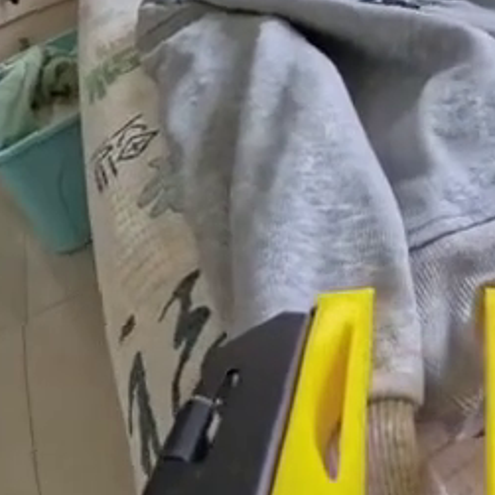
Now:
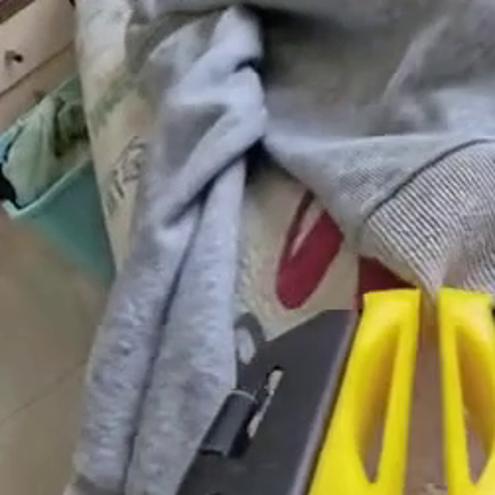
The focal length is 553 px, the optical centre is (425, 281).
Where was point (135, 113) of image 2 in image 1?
[138, 92]
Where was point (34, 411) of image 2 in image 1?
out of view
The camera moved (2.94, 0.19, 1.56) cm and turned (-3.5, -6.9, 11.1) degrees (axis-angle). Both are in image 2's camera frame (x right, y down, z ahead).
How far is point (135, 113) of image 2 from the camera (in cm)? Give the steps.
Match in image 1: (138, 92)
Lens distortion: too large to triangulate
Depth by eye ≈ 43.9 cm
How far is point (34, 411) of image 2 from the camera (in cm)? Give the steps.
Match in image 1: out of view, so can't triangulate
Depth by eye ≈ 90.4 cm
